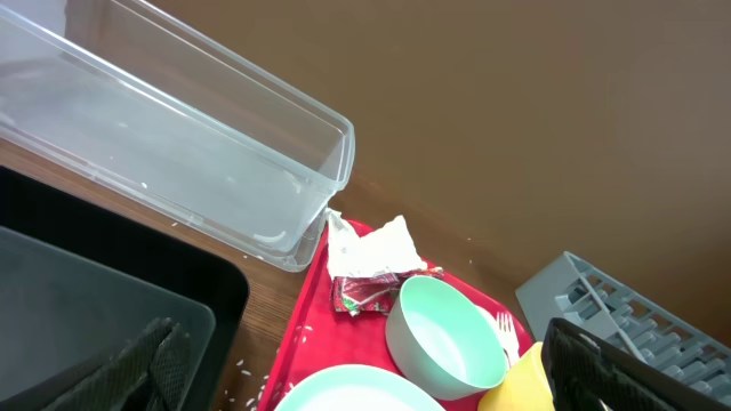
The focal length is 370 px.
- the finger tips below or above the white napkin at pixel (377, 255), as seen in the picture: Below
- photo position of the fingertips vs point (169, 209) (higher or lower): Lower
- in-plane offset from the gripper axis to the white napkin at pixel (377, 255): Right: 1.2cm / down: 15.4cm
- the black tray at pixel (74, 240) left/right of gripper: Left
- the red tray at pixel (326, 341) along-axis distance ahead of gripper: 16.2cm
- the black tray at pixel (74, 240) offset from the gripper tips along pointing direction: 14.4cm
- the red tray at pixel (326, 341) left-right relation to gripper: Left
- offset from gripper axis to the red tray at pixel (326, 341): Left: 3.4cm / down: 17.1cm
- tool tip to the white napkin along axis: 26.9cm
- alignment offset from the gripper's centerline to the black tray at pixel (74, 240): Left: 19.9cm / down: 5.9cm
